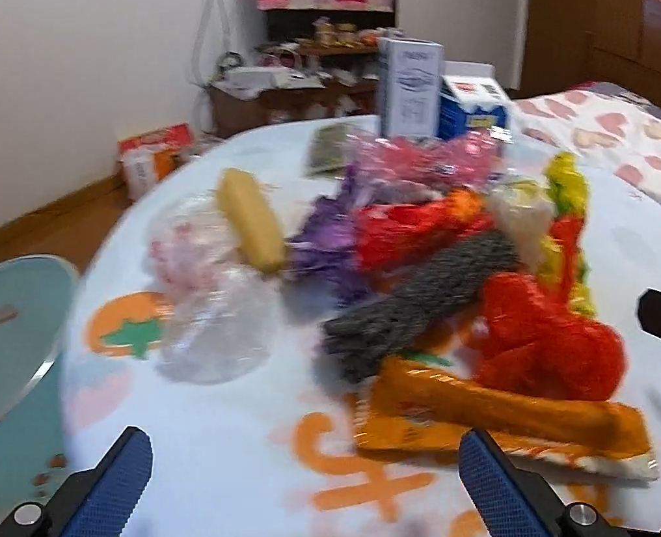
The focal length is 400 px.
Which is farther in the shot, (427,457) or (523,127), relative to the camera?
(523,127)

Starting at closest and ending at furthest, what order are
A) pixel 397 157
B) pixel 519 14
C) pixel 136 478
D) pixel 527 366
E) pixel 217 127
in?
pixel 136 478 → pixel 527 366 → pixel 397 157 → pixel 217 127 → pixel 519 14

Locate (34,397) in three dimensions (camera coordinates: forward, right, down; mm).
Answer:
(179, -174, 70)

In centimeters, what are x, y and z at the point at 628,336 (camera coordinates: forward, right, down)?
(20.7, 19.7, 3.6)

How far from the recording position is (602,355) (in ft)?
0.521

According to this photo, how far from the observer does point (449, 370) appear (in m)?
0.192

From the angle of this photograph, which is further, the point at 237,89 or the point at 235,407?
the point at 237,89

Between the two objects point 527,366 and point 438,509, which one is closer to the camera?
point 438,509

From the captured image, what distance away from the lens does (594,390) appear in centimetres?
16.1

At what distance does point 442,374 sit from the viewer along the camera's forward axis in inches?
6.31

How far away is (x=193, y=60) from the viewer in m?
1.771

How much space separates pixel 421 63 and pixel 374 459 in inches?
13.90

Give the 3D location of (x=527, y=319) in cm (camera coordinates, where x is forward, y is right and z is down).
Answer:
(16.9, 9.2, 2.1)

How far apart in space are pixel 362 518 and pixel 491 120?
15.56 inches

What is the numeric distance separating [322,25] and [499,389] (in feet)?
6.844

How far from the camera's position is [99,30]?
1387 millimetres

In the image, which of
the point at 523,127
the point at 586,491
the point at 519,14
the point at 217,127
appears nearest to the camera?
the point at 586,491

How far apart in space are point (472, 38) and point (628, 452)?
12.056 feet

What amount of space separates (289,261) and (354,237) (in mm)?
43

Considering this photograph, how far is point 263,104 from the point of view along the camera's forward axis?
1666 millimetres

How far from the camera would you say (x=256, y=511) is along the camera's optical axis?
0.128 meters

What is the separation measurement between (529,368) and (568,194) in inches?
4.56

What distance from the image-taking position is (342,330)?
6.91 inches
